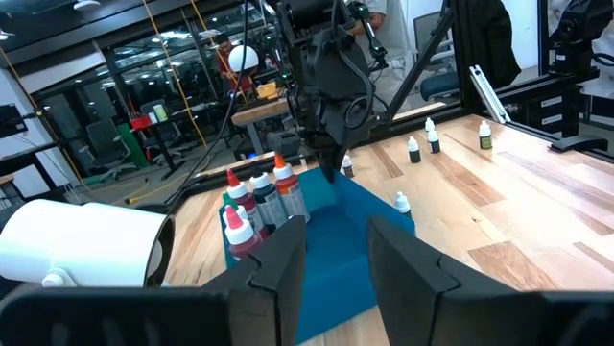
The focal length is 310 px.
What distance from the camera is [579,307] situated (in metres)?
0.035

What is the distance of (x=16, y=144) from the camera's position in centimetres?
337.1

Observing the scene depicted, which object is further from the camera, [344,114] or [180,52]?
[180,52]

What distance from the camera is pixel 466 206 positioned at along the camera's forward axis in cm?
41.3

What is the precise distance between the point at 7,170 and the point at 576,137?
4.210 meters

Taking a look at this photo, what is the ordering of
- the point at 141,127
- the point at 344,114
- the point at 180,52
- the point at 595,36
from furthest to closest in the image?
the point at 180,52 → the point at 141,127 → the point at 595,36 → the point at 344,114

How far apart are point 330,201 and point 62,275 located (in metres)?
0.345

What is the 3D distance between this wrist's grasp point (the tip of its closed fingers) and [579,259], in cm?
30.5

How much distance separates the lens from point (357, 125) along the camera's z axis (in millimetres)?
381

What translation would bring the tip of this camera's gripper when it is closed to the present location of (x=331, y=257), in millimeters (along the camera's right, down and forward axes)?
(17, 83, 282)

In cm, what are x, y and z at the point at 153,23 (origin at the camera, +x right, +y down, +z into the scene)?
(-190.6, -185.0, 374.7)

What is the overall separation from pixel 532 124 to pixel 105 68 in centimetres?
467.7

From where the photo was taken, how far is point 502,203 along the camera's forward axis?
39.7cm

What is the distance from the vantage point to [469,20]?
0.680 meters

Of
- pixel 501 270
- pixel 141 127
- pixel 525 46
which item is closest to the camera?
pixel 501 270

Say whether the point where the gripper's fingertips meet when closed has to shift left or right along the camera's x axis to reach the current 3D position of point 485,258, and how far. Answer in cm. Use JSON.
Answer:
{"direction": "right", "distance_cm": 17.4}

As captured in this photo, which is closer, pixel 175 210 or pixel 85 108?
pixel 175 210

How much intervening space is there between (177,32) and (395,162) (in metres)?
4.061

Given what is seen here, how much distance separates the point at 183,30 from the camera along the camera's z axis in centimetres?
380.3

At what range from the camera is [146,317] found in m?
0.035

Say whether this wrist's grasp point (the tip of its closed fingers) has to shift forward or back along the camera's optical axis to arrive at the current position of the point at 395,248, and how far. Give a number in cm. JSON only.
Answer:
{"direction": "back", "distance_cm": 3.2}

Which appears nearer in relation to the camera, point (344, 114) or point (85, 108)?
point (344, 114)

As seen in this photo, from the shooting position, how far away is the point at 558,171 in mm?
420

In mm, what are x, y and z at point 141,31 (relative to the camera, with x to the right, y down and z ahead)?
(-2103, -1806, 3850)

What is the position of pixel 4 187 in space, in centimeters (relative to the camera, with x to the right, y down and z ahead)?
(-297.0, 11.8, 299.5)

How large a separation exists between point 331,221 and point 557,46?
2.323 feet

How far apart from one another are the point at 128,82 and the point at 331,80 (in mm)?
4478
